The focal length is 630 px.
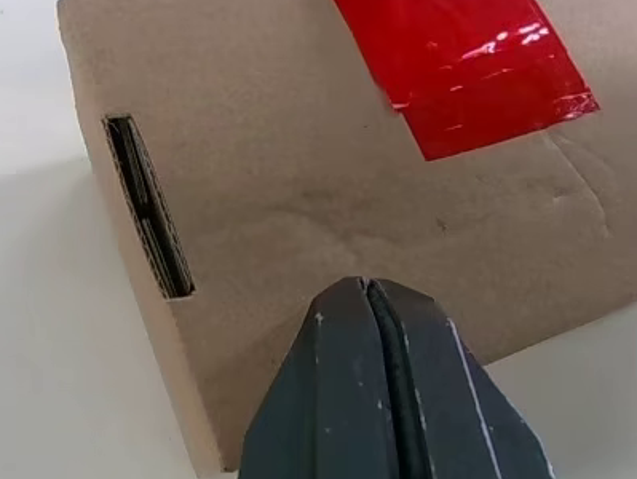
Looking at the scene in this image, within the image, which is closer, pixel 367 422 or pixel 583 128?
pixel 367 422

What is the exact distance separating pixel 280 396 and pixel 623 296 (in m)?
0.07

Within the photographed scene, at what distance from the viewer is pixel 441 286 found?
0.10 metres

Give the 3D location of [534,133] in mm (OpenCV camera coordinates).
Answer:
(40, -20, 116)

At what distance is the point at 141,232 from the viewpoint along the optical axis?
9.9 cm

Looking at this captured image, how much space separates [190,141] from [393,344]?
1.90 inches

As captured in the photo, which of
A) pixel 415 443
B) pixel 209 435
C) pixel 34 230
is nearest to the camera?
pixel 415 443

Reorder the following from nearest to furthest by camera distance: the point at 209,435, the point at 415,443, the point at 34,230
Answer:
the point at 415,443 → the point at 209,435 → the point at 34,230

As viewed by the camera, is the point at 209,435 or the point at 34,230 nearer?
the point at 209,435

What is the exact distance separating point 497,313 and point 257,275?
0.130 ft

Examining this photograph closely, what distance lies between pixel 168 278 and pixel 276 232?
0.061 feet

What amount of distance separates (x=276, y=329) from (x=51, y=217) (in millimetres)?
77

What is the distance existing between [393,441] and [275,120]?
0.06 meters

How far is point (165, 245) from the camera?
0.324 feet

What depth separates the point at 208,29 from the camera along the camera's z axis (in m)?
0.11

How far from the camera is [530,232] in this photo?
0.11 m

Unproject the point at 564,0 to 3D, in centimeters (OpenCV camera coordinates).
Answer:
(5.1, -5.0, 13.0)

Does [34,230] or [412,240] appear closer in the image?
[412,240]

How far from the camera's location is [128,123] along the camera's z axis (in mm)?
103

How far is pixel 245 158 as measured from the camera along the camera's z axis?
104 mm

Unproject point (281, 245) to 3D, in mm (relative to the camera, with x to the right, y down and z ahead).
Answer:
(-6, 1, 101)

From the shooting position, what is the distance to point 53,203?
14.8cm

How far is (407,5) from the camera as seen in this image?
0.12 metres
